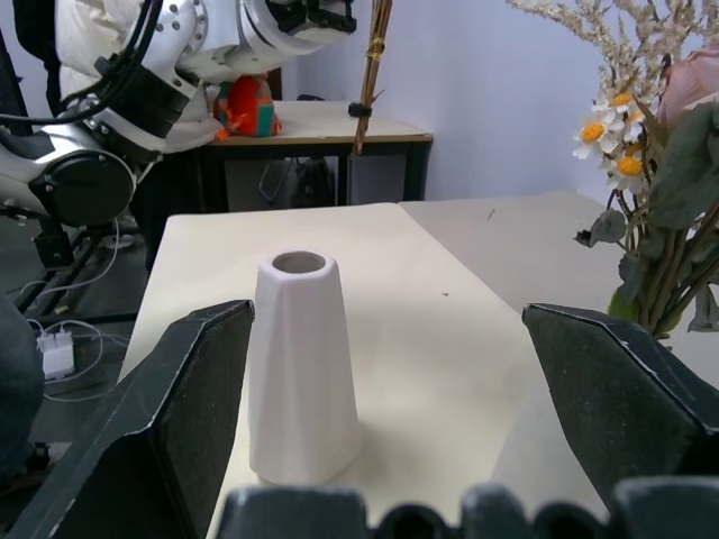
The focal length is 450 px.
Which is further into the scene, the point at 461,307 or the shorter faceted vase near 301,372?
Of the point at 461,307 and the shorter faceted vase near 301,372, the one sitting further away is the point at 461,307.
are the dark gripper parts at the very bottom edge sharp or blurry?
they look blurry and out of focus.
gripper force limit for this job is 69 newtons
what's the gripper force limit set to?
69 newtons
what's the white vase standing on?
it's standing on a pale, cream-colored tabletop.
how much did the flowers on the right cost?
can't tell, since nothing in the photo shows a price.
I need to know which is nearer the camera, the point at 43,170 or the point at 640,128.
In the depth comparison of the point at 43,170 and the point at 640,128, the closer one is the point at 640,128.
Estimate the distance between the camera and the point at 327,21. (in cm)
Relative to the camera, the point at 327,21 sits at a depth of 28.6 cm.
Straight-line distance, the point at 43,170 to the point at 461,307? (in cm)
As the crow flies, the point at 43,170 to the point at 461,307 is 40.4 cm.
